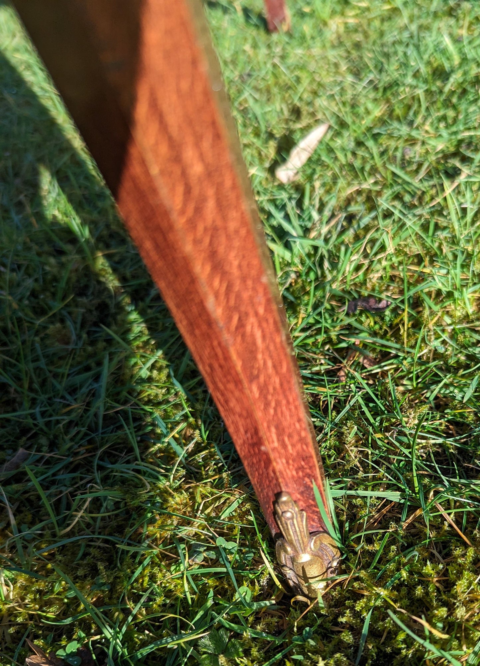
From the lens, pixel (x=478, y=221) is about 44.2cm away.
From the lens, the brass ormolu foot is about 31.1cm away.
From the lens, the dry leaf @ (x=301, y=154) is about 53.2cm away.
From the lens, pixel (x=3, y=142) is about 64.0cm away.
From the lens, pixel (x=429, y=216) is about 45.7cm away.
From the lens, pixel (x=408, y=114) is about 54.5cm away.
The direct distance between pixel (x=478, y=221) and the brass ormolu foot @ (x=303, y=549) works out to 26.7cm.
